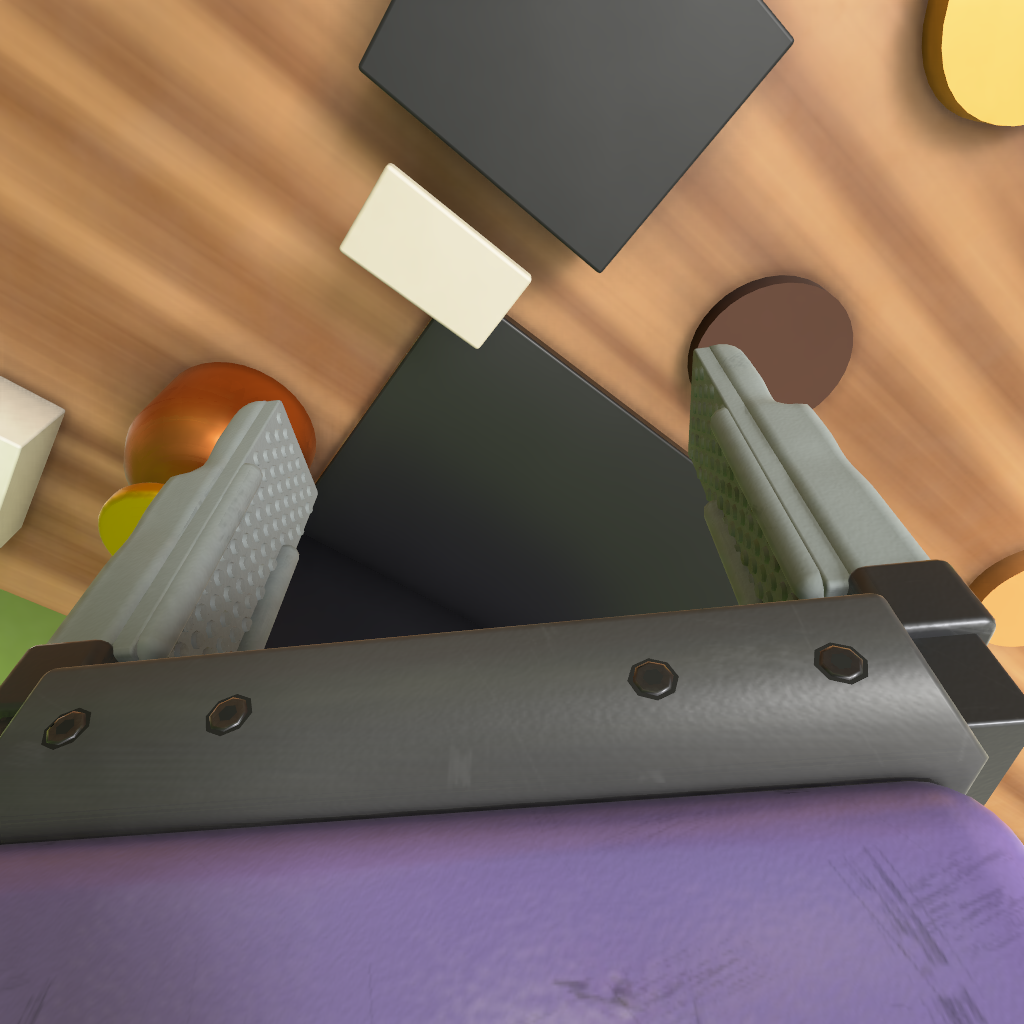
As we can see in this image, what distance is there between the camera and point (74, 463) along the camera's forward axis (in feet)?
1.483

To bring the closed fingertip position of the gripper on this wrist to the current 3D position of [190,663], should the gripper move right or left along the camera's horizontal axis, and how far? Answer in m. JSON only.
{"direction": "left", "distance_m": 0.031}

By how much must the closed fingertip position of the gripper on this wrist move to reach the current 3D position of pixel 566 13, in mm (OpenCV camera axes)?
(27, -181, 102)

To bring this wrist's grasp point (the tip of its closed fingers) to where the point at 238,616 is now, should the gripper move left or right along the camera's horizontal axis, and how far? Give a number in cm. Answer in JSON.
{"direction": "left", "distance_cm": 4.6}

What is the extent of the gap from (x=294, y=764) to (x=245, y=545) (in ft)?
0.240

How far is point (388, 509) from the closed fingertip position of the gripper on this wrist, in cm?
32.1

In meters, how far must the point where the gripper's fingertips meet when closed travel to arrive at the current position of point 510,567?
0.349

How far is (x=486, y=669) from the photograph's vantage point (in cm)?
6.5

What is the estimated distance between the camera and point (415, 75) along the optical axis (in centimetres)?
26.7

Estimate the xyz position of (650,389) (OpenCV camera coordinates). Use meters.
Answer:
(0.091, -0.081, 0.414)

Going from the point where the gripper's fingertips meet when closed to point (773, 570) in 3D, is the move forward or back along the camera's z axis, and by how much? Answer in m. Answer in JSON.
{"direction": "back", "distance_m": 0.053}

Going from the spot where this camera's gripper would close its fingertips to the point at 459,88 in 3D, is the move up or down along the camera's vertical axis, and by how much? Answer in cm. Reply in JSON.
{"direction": "up", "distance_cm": 16.1}

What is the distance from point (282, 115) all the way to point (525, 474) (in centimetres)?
24.9

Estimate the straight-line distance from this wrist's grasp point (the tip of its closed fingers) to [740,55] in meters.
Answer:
0.226

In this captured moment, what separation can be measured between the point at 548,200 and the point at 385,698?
0.287m

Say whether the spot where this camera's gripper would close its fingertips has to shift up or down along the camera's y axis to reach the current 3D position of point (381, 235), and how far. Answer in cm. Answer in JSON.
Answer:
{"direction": "up", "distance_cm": 10.5}

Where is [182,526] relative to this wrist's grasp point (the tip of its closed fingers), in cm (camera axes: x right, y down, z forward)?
(-5.3, 2.3, -4.2)

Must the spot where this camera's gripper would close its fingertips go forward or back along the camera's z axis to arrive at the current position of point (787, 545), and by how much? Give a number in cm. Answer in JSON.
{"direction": "back", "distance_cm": 6.3}

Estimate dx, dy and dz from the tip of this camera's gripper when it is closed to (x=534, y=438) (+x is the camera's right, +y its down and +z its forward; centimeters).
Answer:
(2.0, -2.9, 27.1)

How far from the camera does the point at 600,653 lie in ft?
0.211
